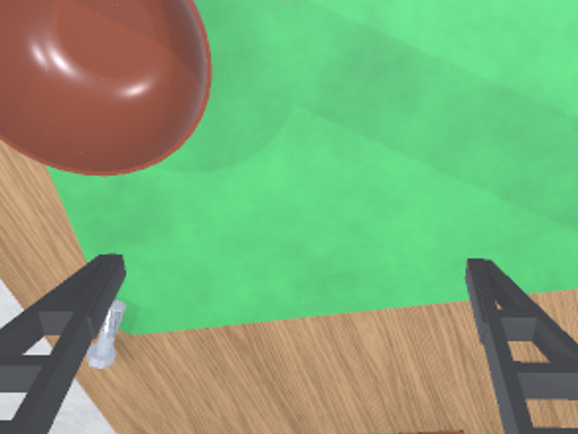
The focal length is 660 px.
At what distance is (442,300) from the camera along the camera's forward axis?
19.43 inches

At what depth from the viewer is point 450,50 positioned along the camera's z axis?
38.9 centimetres

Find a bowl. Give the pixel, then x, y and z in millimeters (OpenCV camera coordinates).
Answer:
(73, 44), at (-129, -105, 407)

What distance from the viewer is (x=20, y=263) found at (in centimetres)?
51.1

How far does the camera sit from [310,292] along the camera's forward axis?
1.641 feet

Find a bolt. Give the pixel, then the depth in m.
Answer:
(107, 338), 0.521 m

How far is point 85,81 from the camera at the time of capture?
1.372 feet

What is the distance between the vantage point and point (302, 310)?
51.0 cm
